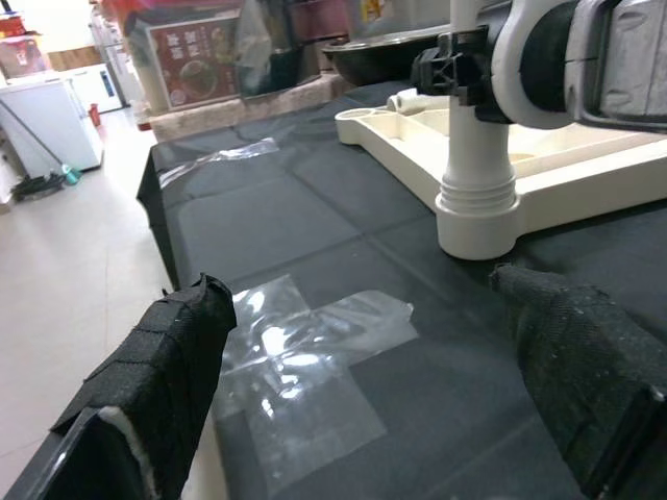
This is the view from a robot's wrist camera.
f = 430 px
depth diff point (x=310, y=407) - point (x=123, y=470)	0.140 meters
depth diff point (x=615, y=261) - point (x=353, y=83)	-0.727 meters
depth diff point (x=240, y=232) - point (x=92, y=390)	0.319 meters
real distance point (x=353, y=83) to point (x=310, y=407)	0.913 meters
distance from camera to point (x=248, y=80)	1.057 meters
